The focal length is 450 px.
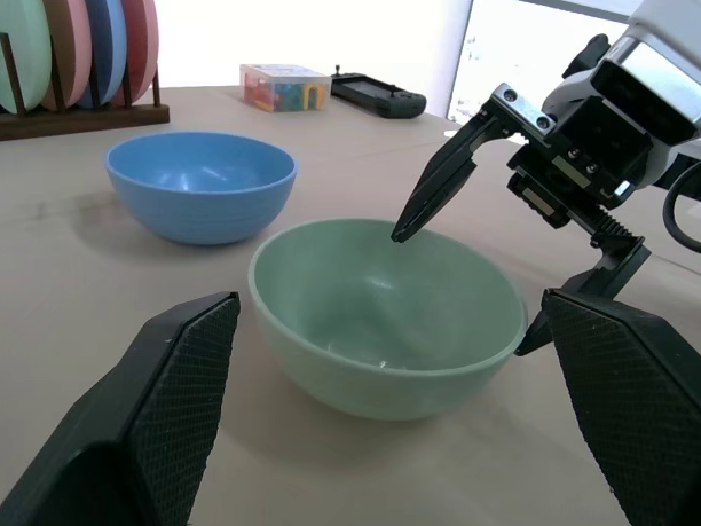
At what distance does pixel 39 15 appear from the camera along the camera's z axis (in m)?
0.43

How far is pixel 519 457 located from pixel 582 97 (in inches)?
6.26

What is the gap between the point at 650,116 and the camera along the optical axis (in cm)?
16.8

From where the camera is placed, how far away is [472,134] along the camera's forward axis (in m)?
0.21

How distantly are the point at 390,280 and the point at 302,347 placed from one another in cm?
11.5

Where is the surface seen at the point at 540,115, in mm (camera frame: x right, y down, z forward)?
(81, -64, 195)

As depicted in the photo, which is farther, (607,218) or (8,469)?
(607,218)

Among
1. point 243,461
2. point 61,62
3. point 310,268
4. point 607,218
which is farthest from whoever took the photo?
point 61,62

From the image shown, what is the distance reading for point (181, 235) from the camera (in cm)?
30.0

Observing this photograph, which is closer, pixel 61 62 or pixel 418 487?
pixel 418 487

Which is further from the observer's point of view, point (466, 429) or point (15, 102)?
point (15, 102)

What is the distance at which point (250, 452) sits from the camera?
0.18m

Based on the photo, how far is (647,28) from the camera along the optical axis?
151 mm

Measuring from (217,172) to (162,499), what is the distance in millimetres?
343

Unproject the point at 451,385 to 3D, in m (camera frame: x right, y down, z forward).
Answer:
(0.038, 0.046, 0.170)

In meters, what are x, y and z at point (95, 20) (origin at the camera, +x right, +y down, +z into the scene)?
(-0.256, -0.244, 0.456)

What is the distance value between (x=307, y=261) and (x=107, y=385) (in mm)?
190

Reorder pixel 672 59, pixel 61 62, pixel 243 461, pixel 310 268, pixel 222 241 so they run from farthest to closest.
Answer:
pixel 61 62
pixel 222 241
pixel 310 268
pixel 243 461
pixel 672 59

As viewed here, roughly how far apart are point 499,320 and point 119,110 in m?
0.51

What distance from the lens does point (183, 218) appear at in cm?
28.5

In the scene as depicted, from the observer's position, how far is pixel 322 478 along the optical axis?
17.7 centimetres

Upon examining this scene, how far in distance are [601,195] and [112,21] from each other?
0.48 m

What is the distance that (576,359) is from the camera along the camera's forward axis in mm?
89
